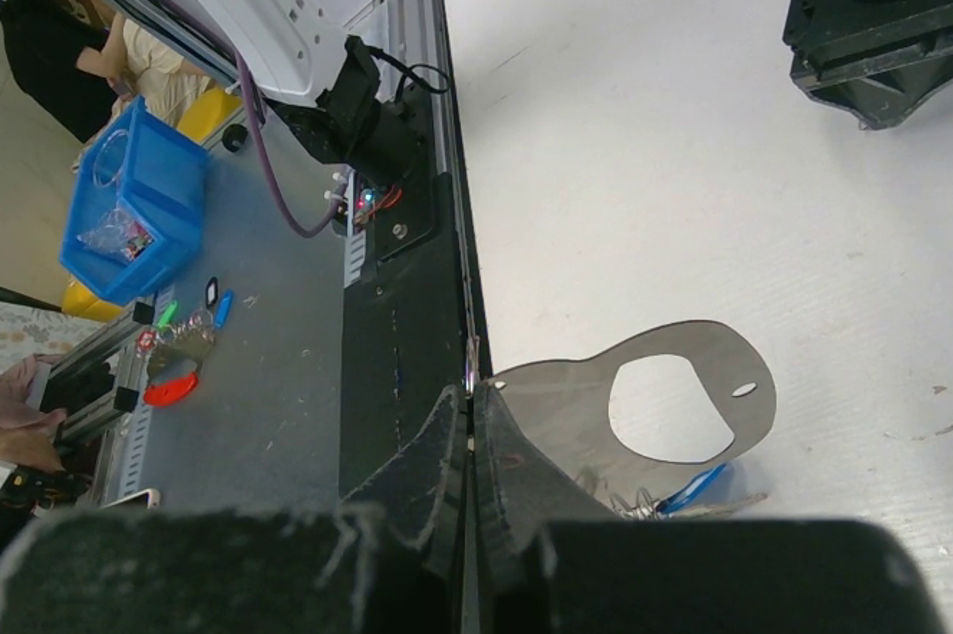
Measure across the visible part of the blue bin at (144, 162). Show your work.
True size ≈ 24.1 cm
Edge pixels: (79, 278), (191, 140)
Size in the image = √((191 - 79)² + (278 - 140)²) = 178 px
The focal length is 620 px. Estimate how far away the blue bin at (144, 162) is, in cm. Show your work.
Distance = focal length × true size / size in the image = 620 × 24.1 / 178 = 83.9 cm
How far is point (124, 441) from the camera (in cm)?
73.4
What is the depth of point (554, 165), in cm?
46.9
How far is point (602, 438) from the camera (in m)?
0.357
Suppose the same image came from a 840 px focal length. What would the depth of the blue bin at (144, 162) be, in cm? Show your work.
Distance = focal length × true size / size in the image = 840 × 24.1 / 178 = 113.7 cm
